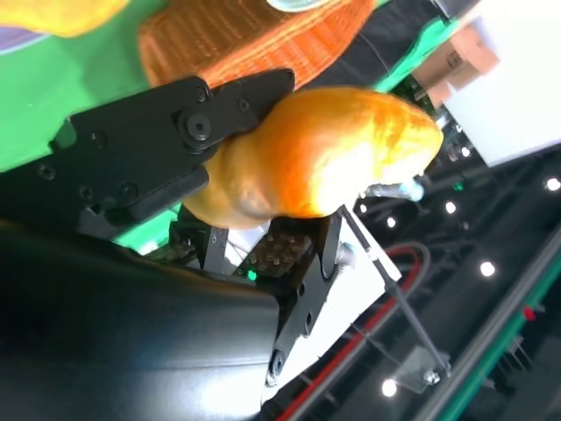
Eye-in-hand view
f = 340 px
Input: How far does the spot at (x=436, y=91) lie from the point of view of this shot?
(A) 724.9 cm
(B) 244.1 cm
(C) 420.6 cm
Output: B
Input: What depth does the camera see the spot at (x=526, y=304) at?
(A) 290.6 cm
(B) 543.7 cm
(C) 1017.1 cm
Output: A
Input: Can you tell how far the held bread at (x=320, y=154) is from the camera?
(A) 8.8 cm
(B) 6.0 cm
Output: A
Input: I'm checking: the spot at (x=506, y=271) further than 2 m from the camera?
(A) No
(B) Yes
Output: B
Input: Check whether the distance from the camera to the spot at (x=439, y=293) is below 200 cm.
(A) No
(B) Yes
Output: A
